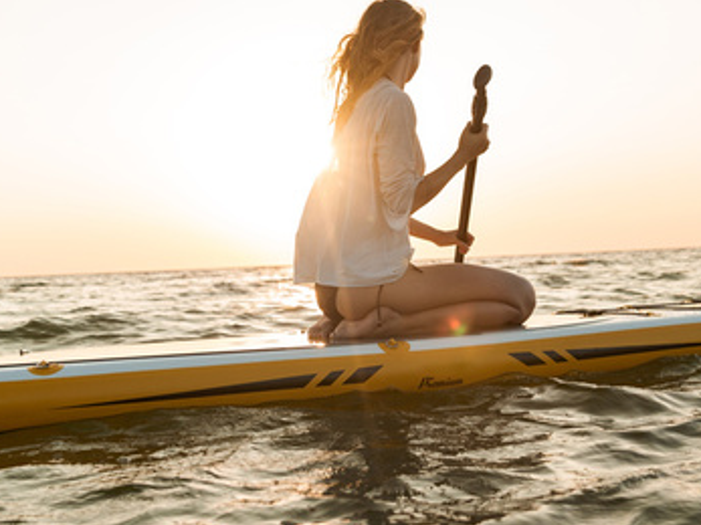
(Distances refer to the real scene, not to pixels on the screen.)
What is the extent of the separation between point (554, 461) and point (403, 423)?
804 mm

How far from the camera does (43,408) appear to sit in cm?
387

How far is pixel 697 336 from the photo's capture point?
16.1 feet

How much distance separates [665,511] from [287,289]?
17980mm

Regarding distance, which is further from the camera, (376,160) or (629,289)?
(629,289)

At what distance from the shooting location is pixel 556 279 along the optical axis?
17.9 meters

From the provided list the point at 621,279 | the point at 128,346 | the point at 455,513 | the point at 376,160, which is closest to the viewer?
the point at 455,513

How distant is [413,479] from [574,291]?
10.5 m

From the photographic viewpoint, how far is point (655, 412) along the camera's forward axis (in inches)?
150

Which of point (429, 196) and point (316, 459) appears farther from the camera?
point (429, 196)

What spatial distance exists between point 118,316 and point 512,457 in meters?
8.61

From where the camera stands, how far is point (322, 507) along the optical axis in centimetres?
257

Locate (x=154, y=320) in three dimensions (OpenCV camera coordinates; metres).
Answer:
(-2.38, 0.70, 10.05)

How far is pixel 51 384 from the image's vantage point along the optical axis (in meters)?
3.91

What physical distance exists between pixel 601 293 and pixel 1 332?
7948mm

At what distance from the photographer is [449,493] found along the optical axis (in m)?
2.64

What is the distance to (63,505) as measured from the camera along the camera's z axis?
277 cm

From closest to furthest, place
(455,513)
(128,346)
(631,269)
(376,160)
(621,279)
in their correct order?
(455,513) < (376,160) < (128,346) < (621,279) < (631,269)

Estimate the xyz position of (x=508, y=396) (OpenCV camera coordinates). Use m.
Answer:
(0.80, 0.68, 4.11)

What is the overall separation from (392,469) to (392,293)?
4.87 ft

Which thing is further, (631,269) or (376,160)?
(631,269)

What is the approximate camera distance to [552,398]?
408cm

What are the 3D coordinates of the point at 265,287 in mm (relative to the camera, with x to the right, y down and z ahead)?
(-2319, 696, 22622)
